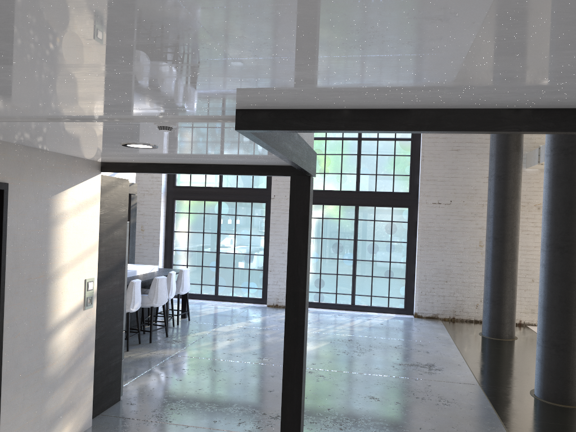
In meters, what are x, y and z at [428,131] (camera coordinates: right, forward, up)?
(0.52, 1.86, 0.34)

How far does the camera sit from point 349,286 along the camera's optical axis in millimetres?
10519

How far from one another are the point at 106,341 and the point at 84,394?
56 cm

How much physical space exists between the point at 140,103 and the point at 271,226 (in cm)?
858

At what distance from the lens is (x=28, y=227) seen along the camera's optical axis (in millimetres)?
3453

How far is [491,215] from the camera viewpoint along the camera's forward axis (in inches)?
332

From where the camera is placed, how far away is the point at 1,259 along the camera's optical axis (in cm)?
320

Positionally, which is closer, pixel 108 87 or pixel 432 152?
pixel 108 87

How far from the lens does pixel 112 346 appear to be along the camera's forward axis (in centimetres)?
475

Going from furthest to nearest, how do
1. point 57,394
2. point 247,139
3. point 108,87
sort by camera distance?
point 57,394 → point 247,139 → point 108,87

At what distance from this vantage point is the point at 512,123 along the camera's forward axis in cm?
179

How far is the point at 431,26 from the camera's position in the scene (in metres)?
1.08

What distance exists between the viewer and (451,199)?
32.2 feet

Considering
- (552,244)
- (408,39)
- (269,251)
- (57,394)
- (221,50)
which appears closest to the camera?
(408,39)

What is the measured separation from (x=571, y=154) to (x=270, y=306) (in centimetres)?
670

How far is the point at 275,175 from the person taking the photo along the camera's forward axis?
13.1ft

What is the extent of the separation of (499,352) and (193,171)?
5621 millimetres

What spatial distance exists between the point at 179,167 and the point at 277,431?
243 centimetres

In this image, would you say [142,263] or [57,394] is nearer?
[57,394]

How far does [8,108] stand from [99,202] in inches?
86.8

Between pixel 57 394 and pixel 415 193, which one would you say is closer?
pixel 57 394

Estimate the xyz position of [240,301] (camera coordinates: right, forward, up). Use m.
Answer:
(-1.04, 10.91, -1.71)

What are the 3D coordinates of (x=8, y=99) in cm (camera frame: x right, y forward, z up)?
(-110, 197, 49)
